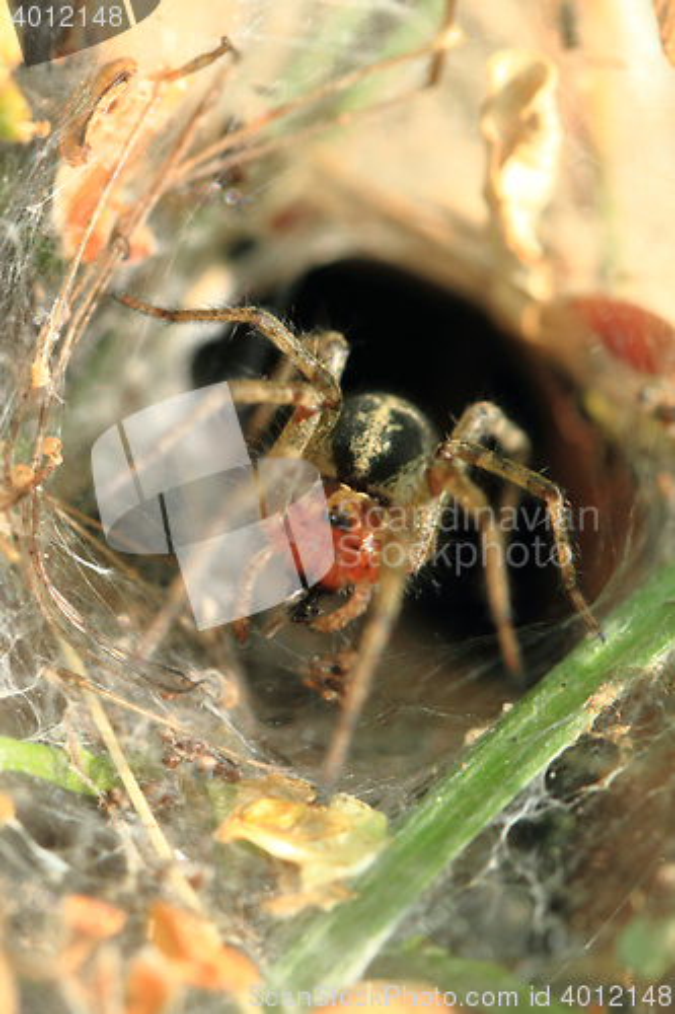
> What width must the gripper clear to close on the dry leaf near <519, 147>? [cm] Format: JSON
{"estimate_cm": 0.4}
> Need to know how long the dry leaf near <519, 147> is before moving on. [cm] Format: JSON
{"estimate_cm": 1.1}
